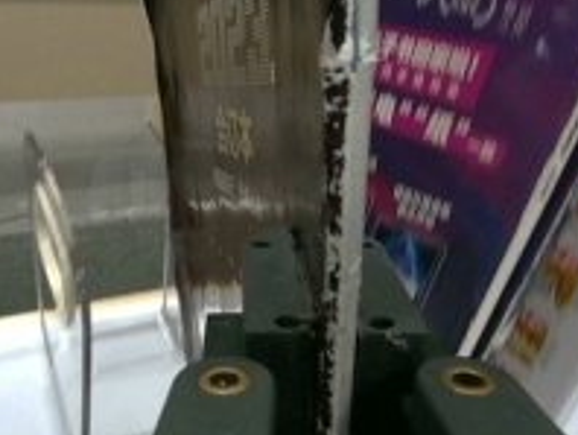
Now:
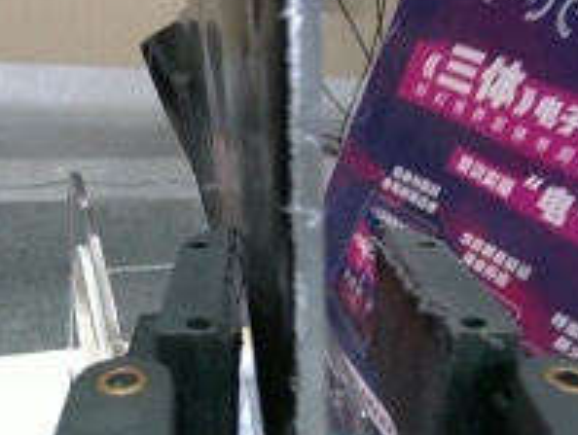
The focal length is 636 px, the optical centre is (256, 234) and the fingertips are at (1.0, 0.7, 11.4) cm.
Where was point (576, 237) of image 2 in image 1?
[400, 131]
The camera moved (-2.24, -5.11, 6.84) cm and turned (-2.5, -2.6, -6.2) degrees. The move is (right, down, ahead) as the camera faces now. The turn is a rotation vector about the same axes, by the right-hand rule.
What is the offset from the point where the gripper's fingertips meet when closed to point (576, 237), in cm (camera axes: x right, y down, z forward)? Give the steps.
Same point in image 1: (400, 131)
Lens distortion: small
Without the rotation = (400, 131) rotated by (2.5, 2.6, 6.2) degrees = (444, 119)
Parallax in x = 444 - 576 = -132 px
Pixels from centre = 444 - 256 = 188 px
Depth = (focal length * move right - pixels from centre * move ahead) / parallax = (636 * (-2.24) - 188 * 6.84) / (-132) = (-1424.64 - 1285.92) / (-132) = -2710.56 / (-132) = 20.5 cm
Right of the camera = (x - centre x) * depth / focal length = (576 - 256) * 20.5 / 636 = 10.3 cm
Down from the camera = (y - centre y) * depth / focal length = (237 - 234) * 20.5 / 636 = 0.1 cm
Offset = (right, down, depth) - fingertips = (10.3, 0.1, 20.5) - (1.0, 0.7, 11.4) = (9.3, -0.6, 9.1) cm
If I closed now, would that point be between the fingertips? no
